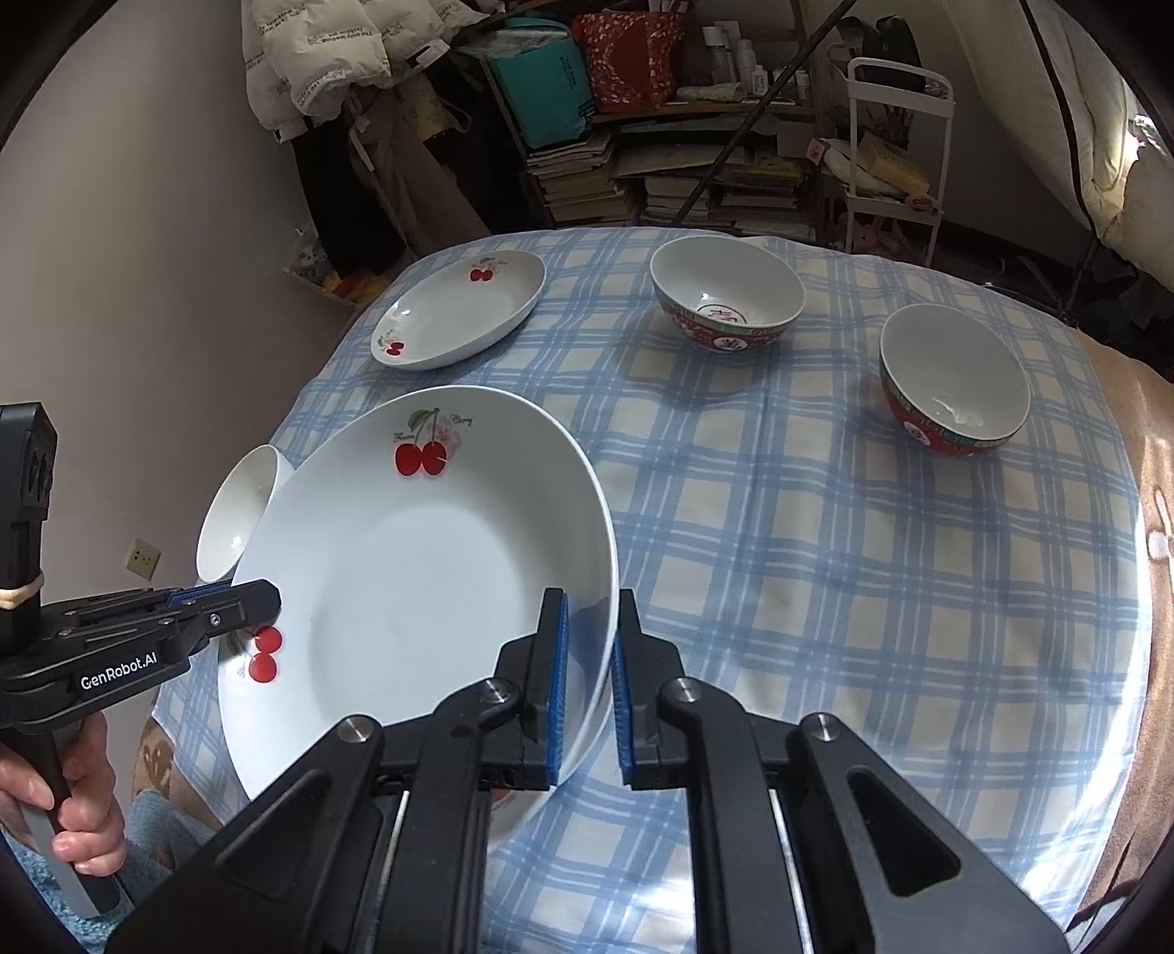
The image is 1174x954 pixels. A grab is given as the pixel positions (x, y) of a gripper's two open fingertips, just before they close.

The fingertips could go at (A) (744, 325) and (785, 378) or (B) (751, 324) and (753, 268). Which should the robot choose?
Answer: A

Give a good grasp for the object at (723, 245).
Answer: [[743, 321], [824, 300]]

